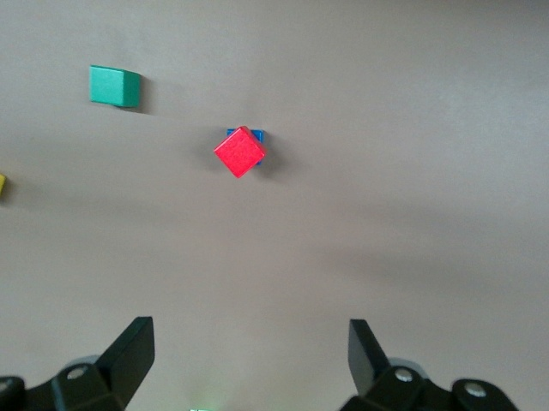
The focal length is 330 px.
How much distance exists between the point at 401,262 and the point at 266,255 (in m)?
0.229

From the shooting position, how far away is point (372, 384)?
111 millimetres

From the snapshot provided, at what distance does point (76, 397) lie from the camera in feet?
0.313

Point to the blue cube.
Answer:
[258,134]

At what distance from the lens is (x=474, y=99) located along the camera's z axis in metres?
0.488

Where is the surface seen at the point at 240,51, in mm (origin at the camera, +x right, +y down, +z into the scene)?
(-53, -229, 486)

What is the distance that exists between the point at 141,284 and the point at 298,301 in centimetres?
28.6

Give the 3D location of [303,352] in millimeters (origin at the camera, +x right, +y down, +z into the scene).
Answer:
(50, 272, 617)

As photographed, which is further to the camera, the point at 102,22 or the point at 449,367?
the point at 449,367

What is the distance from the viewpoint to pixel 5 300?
619 millimetres

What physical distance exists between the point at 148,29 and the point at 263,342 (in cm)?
55.7

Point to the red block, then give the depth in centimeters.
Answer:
(238, 151), 43.3 centimeters

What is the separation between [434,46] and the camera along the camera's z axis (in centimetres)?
47.2

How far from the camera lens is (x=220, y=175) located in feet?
1.760

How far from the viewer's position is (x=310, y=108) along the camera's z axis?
502mm

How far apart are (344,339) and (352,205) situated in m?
0.254

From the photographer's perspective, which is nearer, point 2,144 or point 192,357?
point 2,144

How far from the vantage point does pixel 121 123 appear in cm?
52.2
